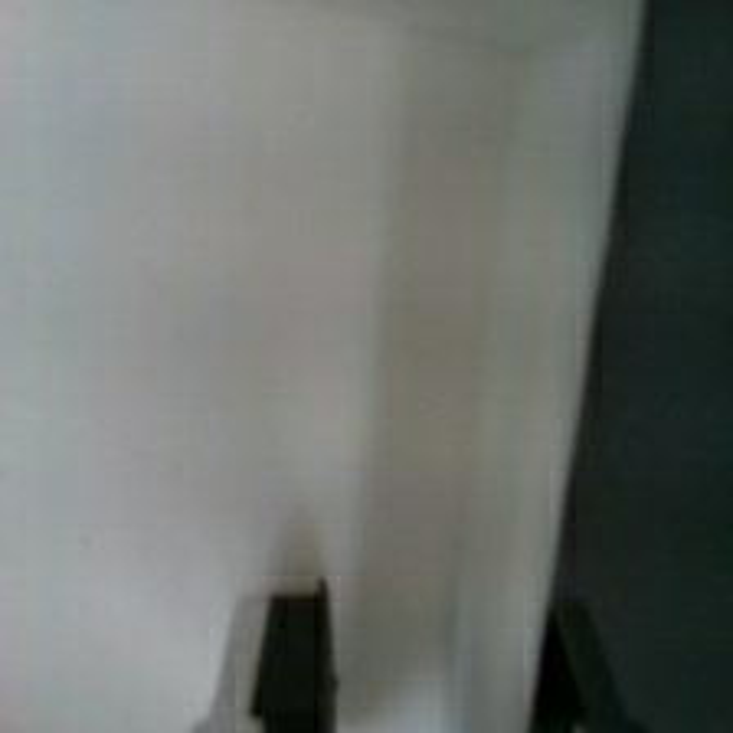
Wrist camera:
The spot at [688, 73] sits 163 millimetres from the camera.
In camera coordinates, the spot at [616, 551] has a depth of 182 millimetres.
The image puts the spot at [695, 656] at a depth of 189 millimetres.
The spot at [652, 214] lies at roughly 168 millimetres from the camera.
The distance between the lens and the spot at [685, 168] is 166 millimetres.
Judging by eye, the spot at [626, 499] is 181 millimetres from the camera.
